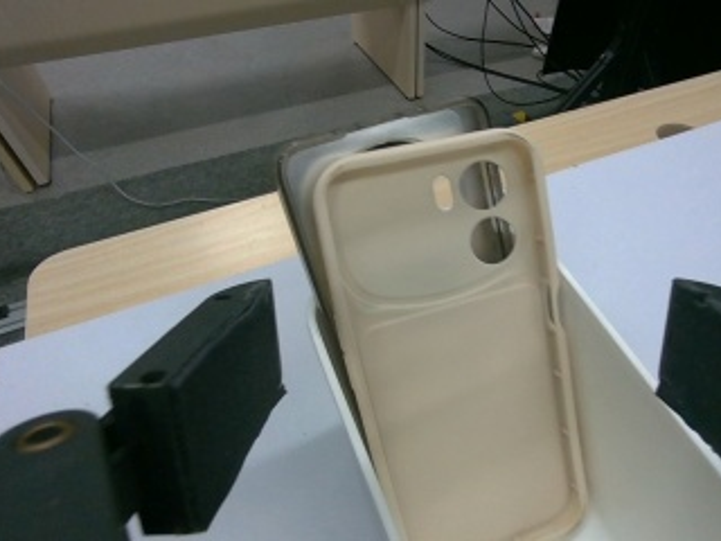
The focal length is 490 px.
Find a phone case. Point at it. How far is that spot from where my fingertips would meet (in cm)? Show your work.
Where the fingertips would meet: at (473, 303), depth ≈ 11.4 cm
Phone case: at (431, 208), depth ≈ 17.3 cm
Ahead = object depth − fingertip depth = 17.3 − 11.4 = 5.9 cm
Right of the fingertips ≈ -1.0 cm
Down from the fingertips ≈ -2.9 cm
Distance = √(ahead² + right² + down²) = √(5.9² + (-1.0)² + (-2.9)²) = 6.6 cm
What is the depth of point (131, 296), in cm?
32.7
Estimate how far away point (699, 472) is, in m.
0.142
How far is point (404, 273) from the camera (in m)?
0.174
